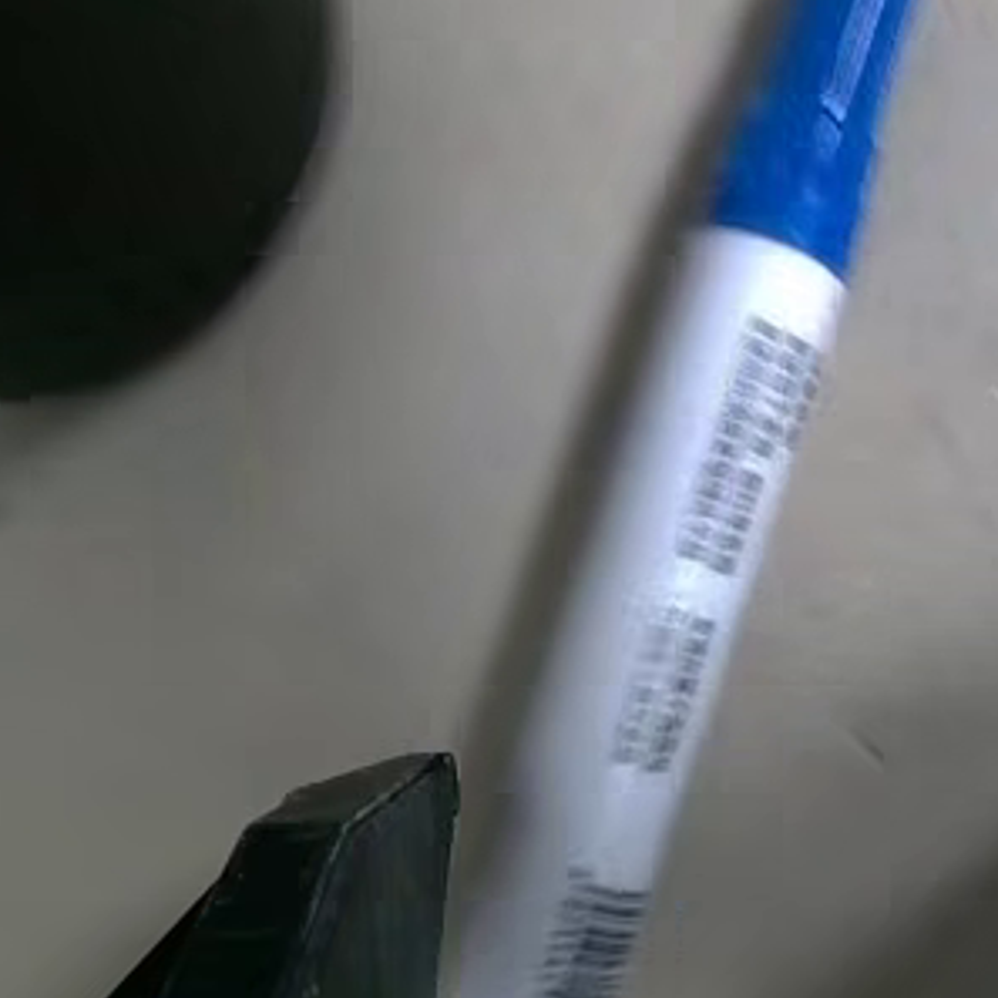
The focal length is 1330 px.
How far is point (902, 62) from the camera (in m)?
0.121
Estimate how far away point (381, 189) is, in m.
0.127
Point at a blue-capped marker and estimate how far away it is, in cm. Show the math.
Pixel: (670, 583)
Edge pixels: (570, 579), (733, 631)
Size in pixels = sqrt((733 - 570)^2 + (631 - 579)^2) = 171 px
True size ≈ 1.4 cm
Depth = focal length * true size / size in pixels = 1330 * 1.4 / 171 = 10.9 cm
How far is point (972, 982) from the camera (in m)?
0.111
